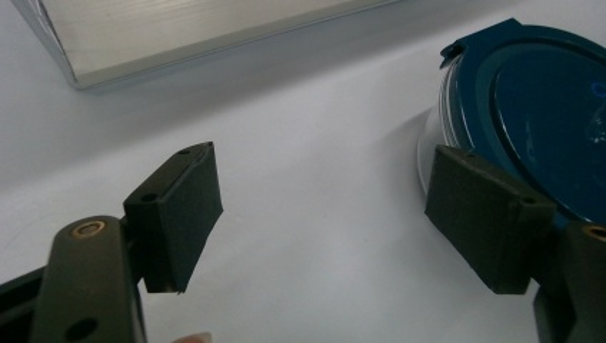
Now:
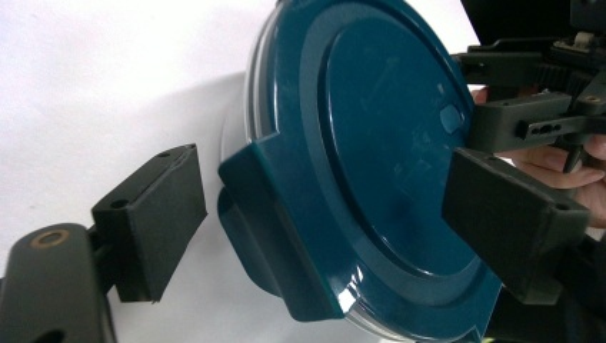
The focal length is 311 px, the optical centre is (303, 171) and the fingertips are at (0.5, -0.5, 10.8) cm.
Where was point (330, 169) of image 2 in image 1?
[515, 167]
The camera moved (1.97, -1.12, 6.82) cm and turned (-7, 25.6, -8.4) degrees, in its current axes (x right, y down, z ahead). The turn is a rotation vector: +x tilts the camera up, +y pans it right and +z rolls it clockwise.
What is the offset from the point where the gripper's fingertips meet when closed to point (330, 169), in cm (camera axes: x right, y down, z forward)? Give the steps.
Same point in image 1: (515, 167)
Lens distortion: small, but there's too little parallax to triangulate reliably
Depth by eye ≈ 9.2 cm
Right of the camera = (x − centre x) × depth ÷ focal length = (330 − 303) × 9.2 ÷ 311 = 0.8 cm
Down from the camera = (y − centre y) × depth ÷ focal length = (169 − 171) × 9.2 ÷ 311 = -0.1 cm
From the fingertips = (right, down, depth) − fingertips = (0.8, -0.1, 9.2) − (0.5, -0.5, 10.8) = (0.3, 0.4, -1.6) cm
Would closing now pinch that exact spot? yes
